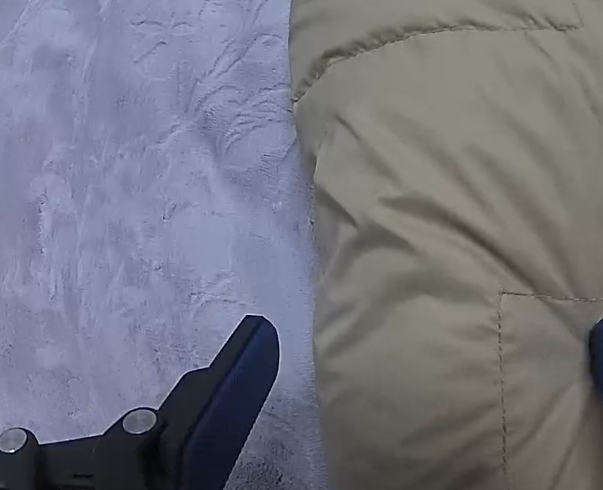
Operator: How far apart, point to point, are point (394, 17) and the beige puffer jacket at pixel (532, 94)? No need to be exact. Reply in plain English.
Robot: Straight-line distance, point (394, 17) to the beige puffer jacket at pixel (532, 94): 4 cm.
Operator: Which one is closer up, the lavender plush bedspread at pixel (34, 94) or the beige puffer jacket at pixel (532, 94)? Answer in a sentence.
Robot: Comparing the lavender plush bedspread at pixel (34, 94) and the beige puffer jacket at pixel (532, 94), the smaller distance from the camera belongs to the beige puffer jacket.
Operator: How far is point (432, 105) from me, looking through this camera? No need to be exact. Tell me briefly.
Robot: Point (432, 105) lies at roughly 11 cm from the camera.
Operator: distance camera point (47, 174)
No need to be exact. Tell me briefly.
Robot: Point (47, 174) lies at roughly 23 cm from the camera.
